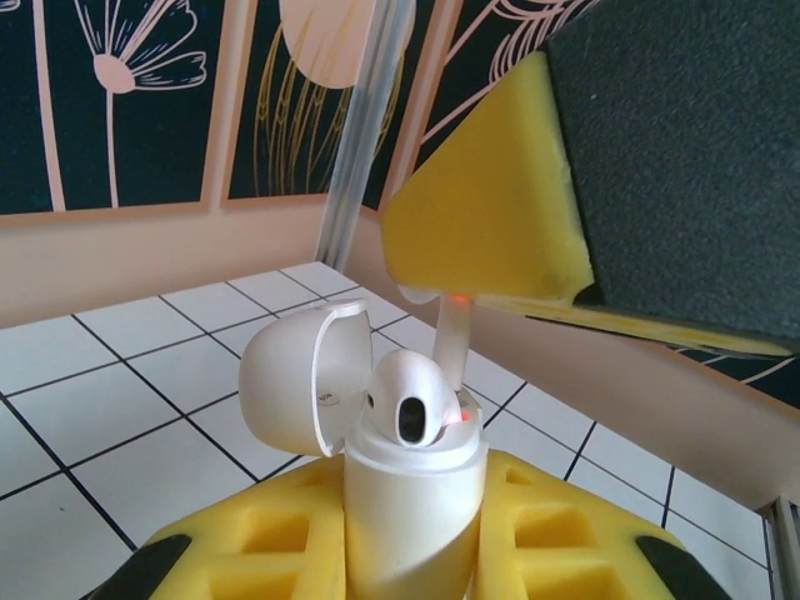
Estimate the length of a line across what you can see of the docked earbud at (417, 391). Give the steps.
Physical span ≈ 1.2 cm
Edges: (375, 426), (441, 373)
Span in the image = √((441 − 375)² + (426 − 373)²) = 85 px
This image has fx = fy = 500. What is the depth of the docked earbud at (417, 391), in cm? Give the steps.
Distance from the camera = focal length × physical span / span in the image = 500 × 1.2 / 85 = 7.1 cm
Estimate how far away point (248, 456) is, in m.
0.42
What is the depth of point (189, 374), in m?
0.50
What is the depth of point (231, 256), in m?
0.70
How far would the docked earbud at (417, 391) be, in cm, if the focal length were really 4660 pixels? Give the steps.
Distance from the camera = focal length × physical span / span in the image = 4660 × 1.2 / 85 = 65.8 cm
